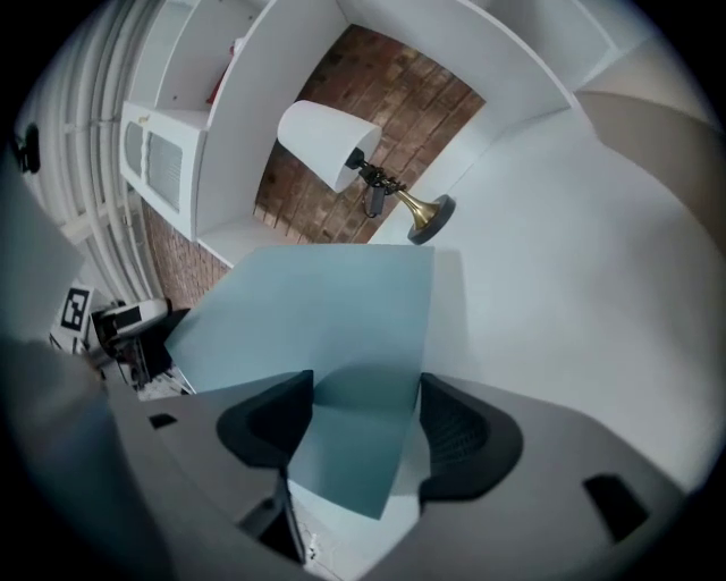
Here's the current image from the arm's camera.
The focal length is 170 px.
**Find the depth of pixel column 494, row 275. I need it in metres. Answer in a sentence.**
I'd say 0.145 metres.

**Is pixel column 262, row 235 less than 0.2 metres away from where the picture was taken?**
no

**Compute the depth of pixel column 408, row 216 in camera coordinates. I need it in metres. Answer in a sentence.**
It's 0.452 metres away.

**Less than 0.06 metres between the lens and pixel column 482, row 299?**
no

